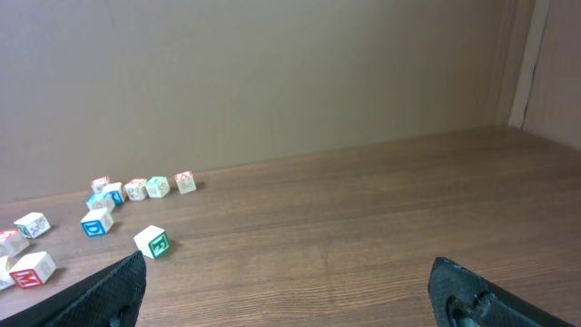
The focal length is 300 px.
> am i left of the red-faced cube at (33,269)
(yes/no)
No.
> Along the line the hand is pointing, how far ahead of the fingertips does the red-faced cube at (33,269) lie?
~206 mm.
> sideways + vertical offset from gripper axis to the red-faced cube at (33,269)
Left: 324 mm, down: 205 mm.
